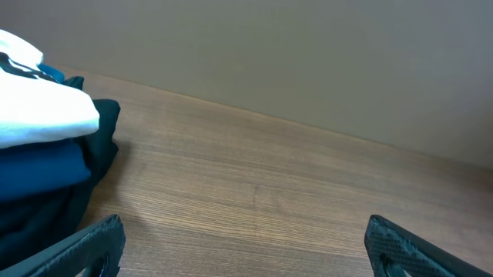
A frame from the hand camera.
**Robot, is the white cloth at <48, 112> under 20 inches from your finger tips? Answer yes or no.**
yes

